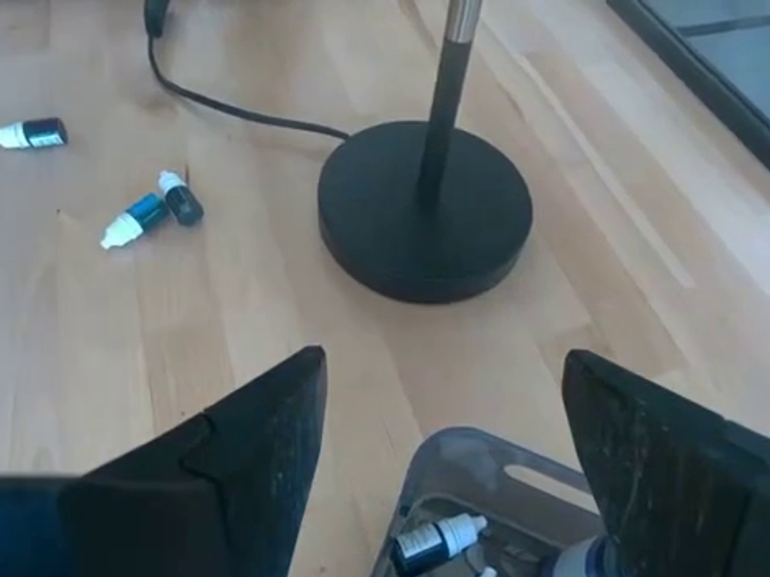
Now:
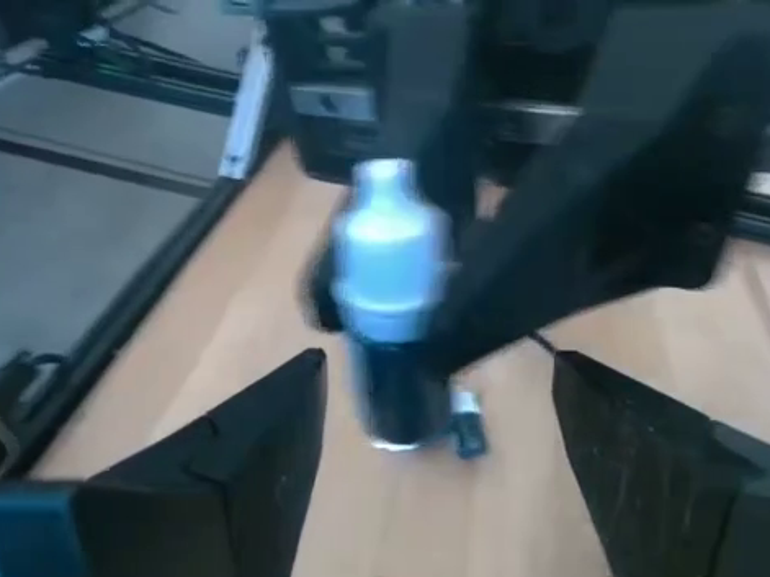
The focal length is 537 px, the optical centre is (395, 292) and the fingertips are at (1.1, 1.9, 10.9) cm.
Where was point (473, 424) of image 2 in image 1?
[180, 195]
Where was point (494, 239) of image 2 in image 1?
out of view
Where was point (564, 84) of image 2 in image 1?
out of view
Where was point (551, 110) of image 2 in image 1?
out of view
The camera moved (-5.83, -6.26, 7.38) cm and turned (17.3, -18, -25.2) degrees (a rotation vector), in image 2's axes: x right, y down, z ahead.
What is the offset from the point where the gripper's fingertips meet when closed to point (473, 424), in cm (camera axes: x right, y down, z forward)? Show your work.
Same point in image 1: (180, 195)
Lens distortion: small
With the camera's turn undone = (180, 195) rotated by (-17.3, 18, 25.2) degrees = (380, 315)
Disparity in y = 315 - 424 = -109 px
Pixels from centre = 315 - 292 = 23 px
Depth = (focal length × move down - pixels from centre × move ahead) / disparity = (537 × (-6.26) - 23 × 7.38) / (-109) = (-3361.62 - 169.74) / (-109) = -3531.36 / (-109) = 32.4 cm
Right of the camera = (x - centre x) × depth / focal length = (473 - 395) × 32.4 / 537 = 4.7 cm
Down from the camera = (y - centre y) × depth / focal length = (424 - 292) × 32.4 / 537 = 8.0 cm
From the fingertips = (right, down, depth) - fingertips = (4.7, 8.0, 32.4) - (1.1, 1.9, 10.9) = (3.6, 6.1, 21.5) cm
Between the fingers? no
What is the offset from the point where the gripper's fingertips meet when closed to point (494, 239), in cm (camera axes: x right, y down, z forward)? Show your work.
Same point in image 1: out of view, so can't triangulate
Estimated depth ≈ 9.1 cm
Right of the camera = (x - centre x) × depth / focal length = (494 - 395) × 9.1 / 537 = 1.7 cm
Down from the camera = (y - centre y) × depth / focal length = (239 - 292) × 9.1 / 537 = -0.9 cm
From the fingertips = (right, down, depth) - fingertips = (1.7, -0.9, 9.1) - (1.1, 1.9, 10.9) = (0.6, -2.8, -1.8) cm
Between the fingers? no
